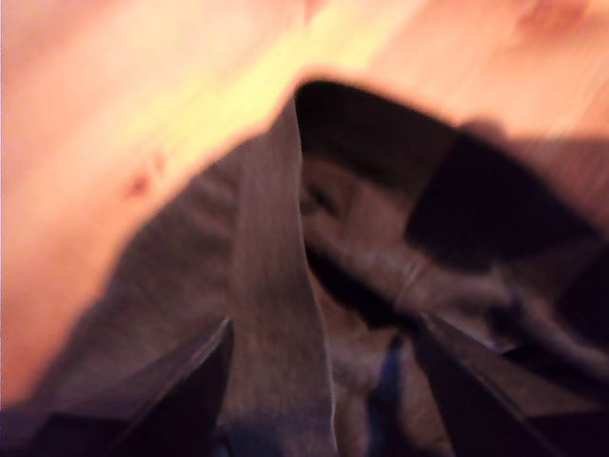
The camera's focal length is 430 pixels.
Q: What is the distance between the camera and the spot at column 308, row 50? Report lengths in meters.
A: ~0.240 meters.
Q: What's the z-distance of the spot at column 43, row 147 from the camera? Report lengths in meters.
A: ~0.233 meters.
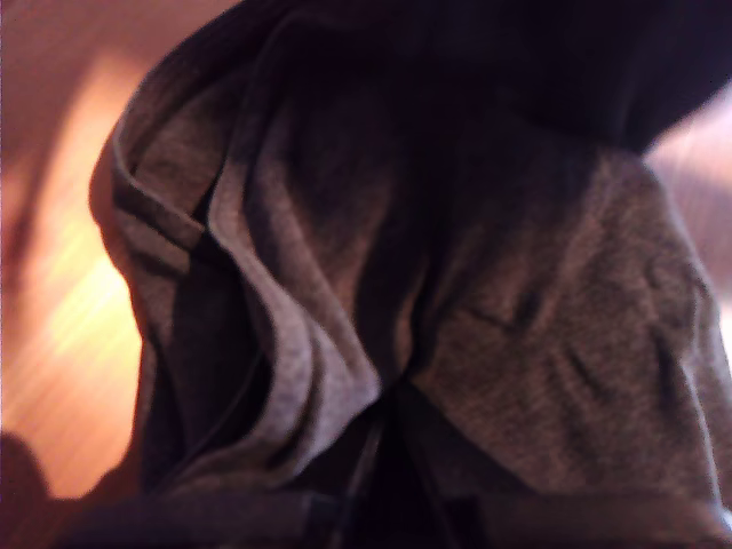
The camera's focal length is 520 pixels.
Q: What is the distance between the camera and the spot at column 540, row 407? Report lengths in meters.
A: ~0.122 meters.
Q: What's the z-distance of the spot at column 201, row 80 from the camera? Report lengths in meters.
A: ~0.119 meters.
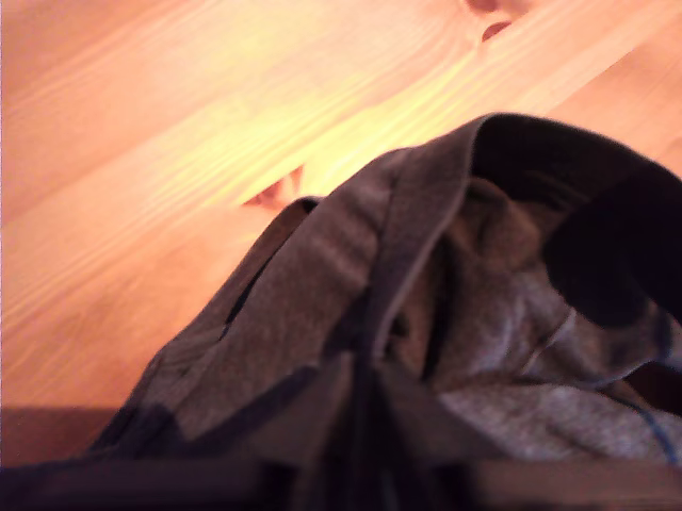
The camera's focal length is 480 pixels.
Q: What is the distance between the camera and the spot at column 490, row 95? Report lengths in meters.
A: ~0.234 meters.
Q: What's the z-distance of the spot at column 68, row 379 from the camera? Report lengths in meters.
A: ~0.183 meters.
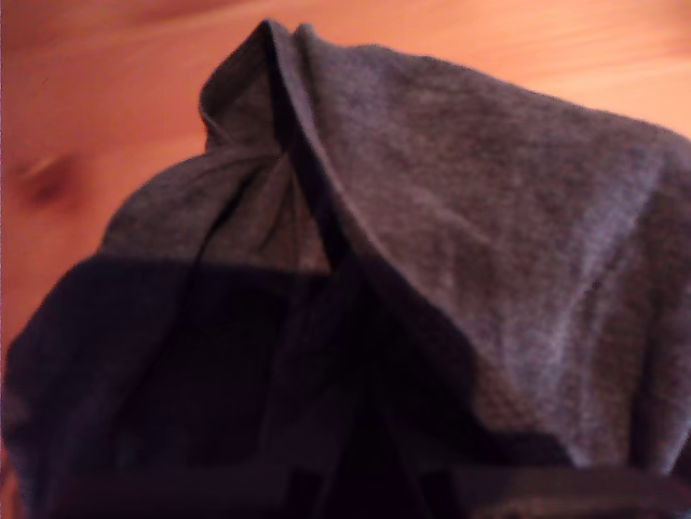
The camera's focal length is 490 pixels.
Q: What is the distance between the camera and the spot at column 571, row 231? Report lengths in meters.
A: ~0.092 meters.
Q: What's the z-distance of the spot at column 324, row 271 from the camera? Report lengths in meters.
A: ~0.102 meters.
